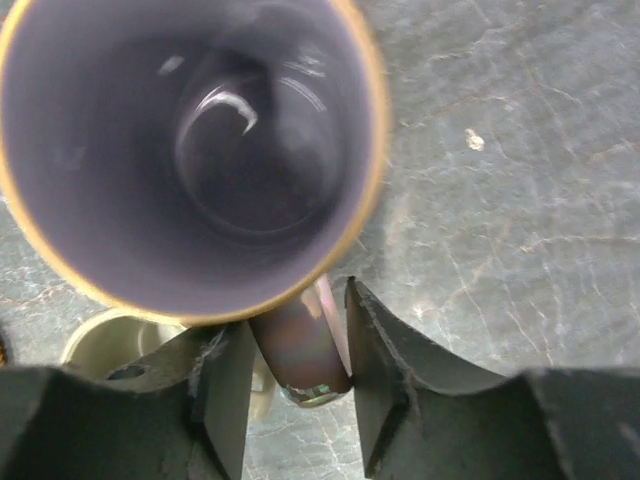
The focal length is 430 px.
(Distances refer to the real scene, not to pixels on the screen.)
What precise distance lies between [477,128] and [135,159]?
151 mm

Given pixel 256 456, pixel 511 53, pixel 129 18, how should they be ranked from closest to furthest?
pixel 129 18 → pixel 511 53 → pixel 256 456

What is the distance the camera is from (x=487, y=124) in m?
0.202

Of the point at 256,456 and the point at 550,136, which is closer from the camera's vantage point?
the point at 550,136

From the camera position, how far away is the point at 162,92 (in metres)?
0.136

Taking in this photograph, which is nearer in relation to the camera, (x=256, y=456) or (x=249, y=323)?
(x=249, y=323)

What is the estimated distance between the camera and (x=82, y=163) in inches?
4.17

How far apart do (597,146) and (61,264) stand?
22.1 cm

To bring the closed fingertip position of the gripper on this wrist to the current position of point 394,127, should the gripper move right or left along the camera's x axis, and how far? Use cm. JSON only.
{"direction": "right", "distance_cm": 4.1}

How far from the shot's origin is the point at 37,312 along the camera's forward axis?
218mm

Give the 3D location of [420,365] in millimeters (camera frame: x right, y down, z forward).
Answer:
(18, 23, 78)

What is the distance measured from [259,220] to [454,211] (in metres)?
0.092

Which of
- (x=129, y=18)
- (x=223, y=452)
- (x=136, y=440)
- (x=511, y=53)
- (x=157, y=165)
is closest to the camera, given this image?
(x=136, y=440)

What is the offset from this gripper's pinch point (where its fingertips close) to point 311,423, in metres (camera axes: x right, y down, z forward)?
(0.002, 0.078, 0.073)

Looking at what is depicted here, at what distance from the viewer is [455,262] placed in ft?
0.690

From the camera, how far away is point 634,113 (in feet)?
0.658

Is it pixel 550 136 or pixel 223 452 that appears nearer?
pixel 223 452

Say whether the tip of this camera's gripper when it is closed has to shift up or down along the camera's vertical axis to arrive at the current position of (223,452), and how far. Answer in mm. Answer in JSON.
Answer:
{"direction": "down", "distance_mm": 25}

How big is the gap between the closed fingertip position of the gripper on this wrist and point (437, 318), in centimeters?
9.3

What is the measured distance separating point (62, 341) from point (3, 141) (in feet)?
0.532

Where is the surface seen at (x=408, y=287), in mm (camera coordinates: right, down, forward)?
(43, 23, 212)

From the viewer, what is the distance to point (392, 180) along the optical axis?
8.12 inches

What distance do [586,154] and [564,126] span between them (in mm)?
17

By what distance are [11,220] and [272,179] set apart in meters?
0.139

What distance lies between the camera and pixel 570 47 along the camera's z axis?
0.647 ft

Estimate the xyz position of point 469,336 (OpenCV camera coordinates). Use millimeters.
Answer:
(74, 48, 215)

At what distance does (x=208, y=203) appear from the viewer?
0.180m
